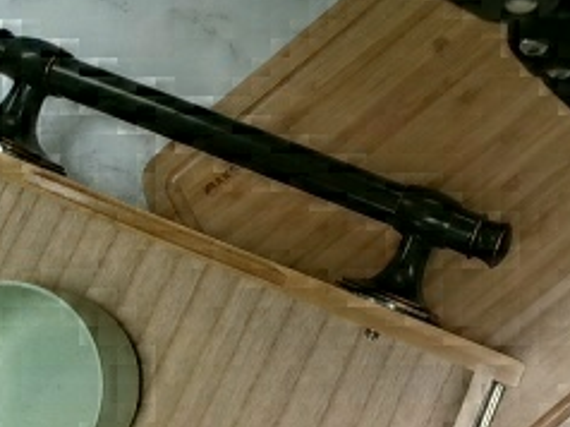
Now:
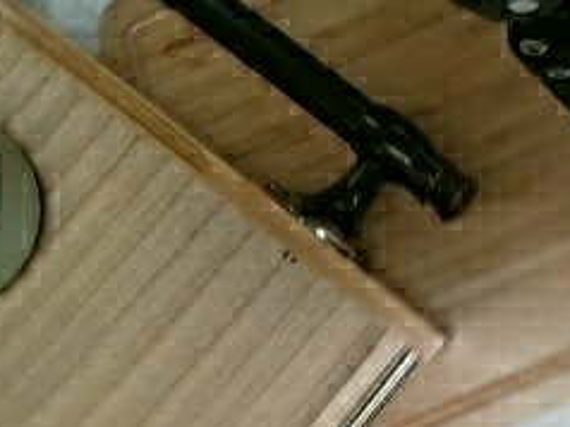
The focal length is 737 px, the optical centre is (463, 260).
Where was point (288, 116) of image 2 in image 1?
[327, 216]
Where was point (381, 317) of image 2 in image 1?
[468, 361]
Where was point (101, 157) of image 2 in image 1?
[176, 298]
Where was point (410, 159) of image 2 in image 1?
[449, 223]
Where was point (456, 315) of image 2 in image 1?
[522, 343]
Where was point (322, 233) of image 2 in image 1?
[392, 306]
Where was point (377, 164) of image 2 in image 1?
[420, 235]
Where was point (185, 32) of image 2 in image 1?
[220, 170]
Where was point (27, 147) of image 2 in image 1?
[108, 306]
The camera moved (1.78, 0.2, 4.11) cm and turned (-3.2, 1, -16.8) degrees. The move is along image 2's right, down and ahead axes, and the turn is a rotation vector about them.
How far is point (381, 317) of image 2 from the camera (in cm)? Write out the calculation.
Match in image 1: (468, 361)
Lens distortion: small
With the camera's turn undone = (468, 361) rotated by (3.2, -1, 16.8) degrees = (432, 315)
Parallax in x = 432 - 381 = 51 px
Pixels from centre = 432 - 463 = -31 px
Depth = (focal length * move right - pixels from centre * move ahead) / parallax = (737 * 1.78 - (-31) * 4.11) / 51 = (1311.86 - (-127.41)) / 51 = 1439.27 / 51 = 28.2 cm
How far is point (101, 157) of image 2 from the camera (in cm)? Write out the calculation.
Match in image 1: (176, 298)
Lens distortion: small
With the camera's turn undone = (176, 298) rotated by (3.2, -1, 16.8) degrees = (168, 170)
Parallax in x = 168 - 101 = 67 px
Pixels from centre = 168 - 463 = -295 px
Depth = (focal length * move right - pixels from centre * move ahead) / parallax = (737 * 1.78 - (-295) * 4.11) / 67 = (1311.86 - (-1212.45)) / 67 = 2524.31 / 67 = 37.7 cm
